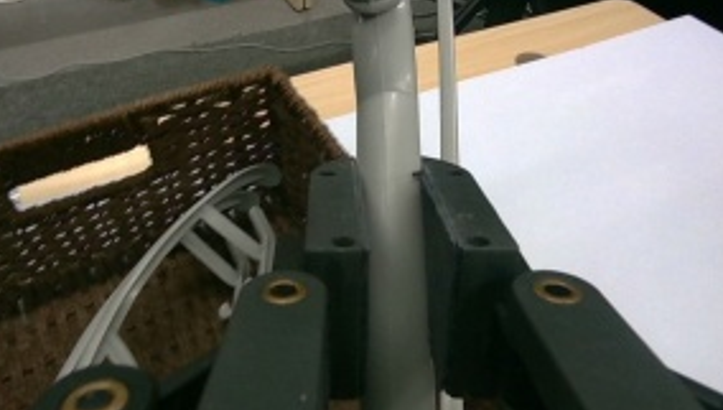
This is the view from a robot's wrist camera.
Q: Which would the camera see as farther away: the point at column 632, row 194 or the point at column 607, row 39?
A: point at column 607, row 39
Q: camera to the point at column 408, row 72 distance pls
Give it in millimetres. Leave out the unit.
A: 121
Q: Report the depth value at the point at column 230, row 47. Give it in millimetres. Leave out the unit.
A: 1638
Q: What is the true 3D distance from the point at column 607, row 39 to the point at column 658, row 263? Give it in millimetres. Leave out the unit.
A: 350
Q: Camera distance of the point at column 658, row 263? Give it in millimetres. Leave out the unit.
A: 431
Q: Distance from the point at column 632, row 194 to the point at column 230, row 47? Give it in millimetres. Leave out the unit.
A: 1403
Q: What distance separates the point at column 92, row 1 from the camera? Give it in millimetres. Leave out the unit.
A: 1725
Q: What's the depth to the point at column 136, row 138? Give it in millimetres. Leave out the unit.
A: 317
